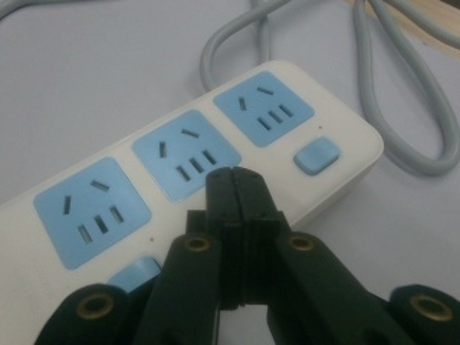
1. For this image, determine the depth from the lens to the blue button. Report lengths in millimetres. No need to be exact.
126 millimetres.
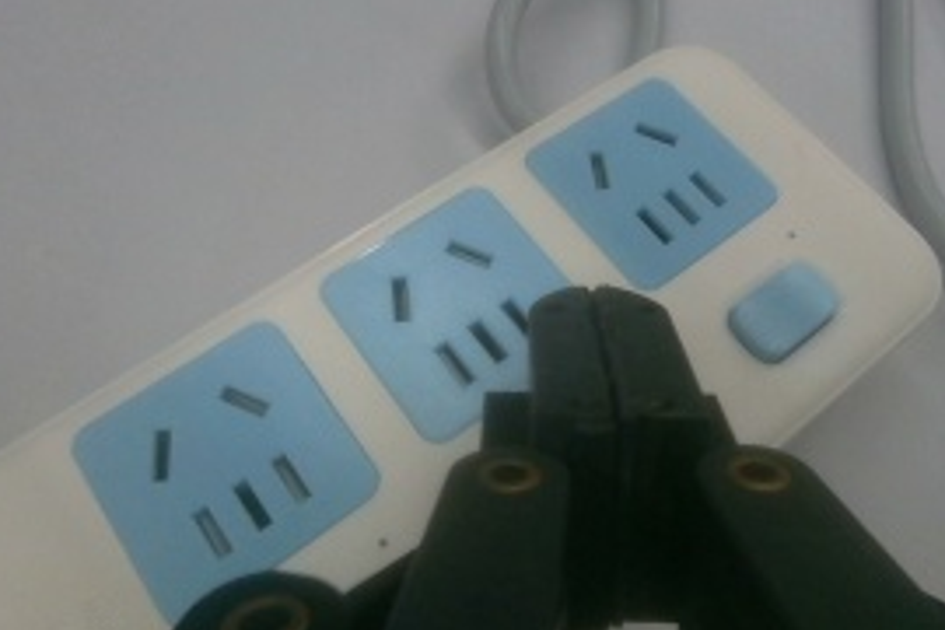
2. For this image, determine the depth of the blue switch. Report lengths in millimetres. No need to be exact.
125 millimetres.
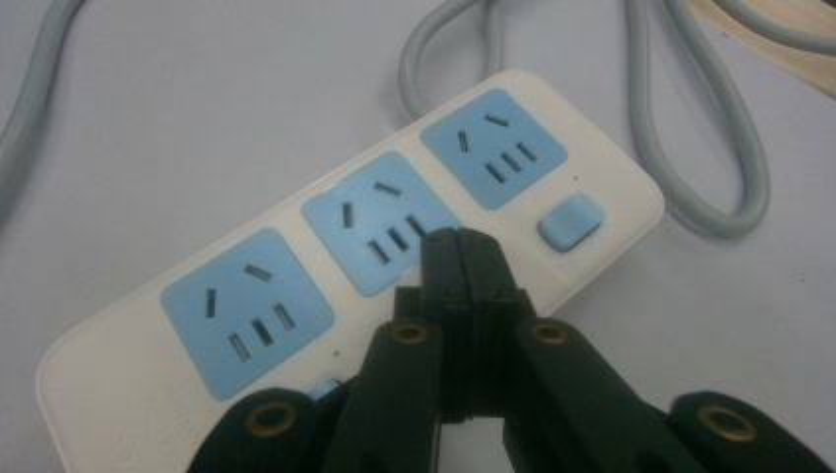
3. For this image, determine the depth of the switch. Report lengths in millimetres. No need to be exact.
120 millimetres.
